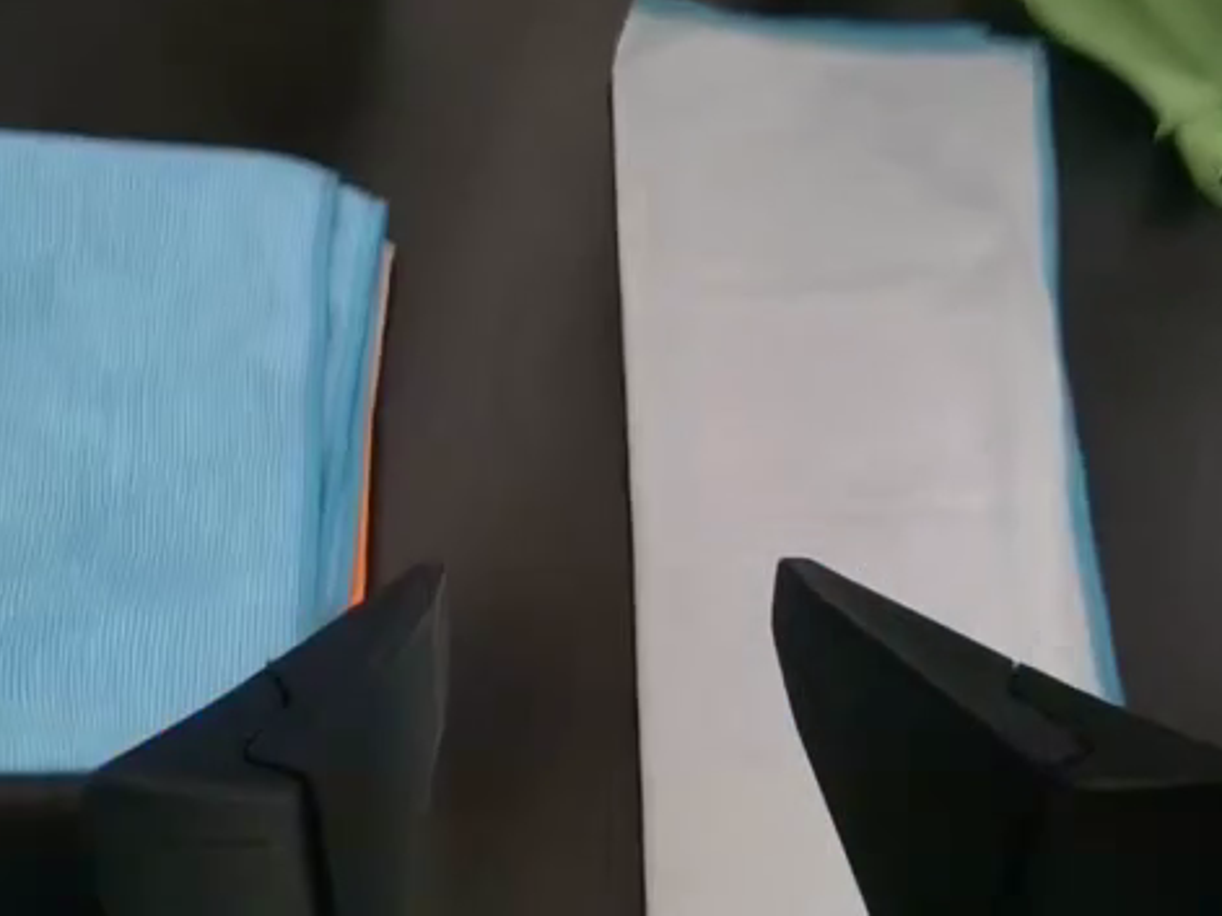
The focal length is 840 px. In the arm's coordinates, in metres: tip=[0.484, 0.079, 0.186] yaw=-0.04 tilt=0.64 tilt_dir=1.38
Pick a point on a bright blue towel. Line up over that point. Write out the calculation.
Bright blue towel: pixel (76, 538)
Spot straight below the gripper: (517, 661)
Error right in the picture: about -0.133 m
Error up in the picture: about 0.034 m
Picture right, in the arm's axes = (cos(yaw), sin(yaw)) = (cos(-0.04), sin(-0.04)) = (0.999, -0.040)
Picture up, in the arm's axes = (-sin(yaw), cos(yaw)) = (0.040, 0.999)
Move = error right * picture right + error up * picture up = -0.133 * (0.999, -0.040) + 0.034 * (0.040, 0.999) = (-0.132, 0.039) m
Target = tip + move = (0.484, 0.079) + (-0.132, 0.039) = (0.352, 0.118) m
Length of the move = sqrt((-0.132)^2 + 0.039^2) = 0.138 m
Lined up already (within 0.02 m)? 0.138 >= 0.02, so no
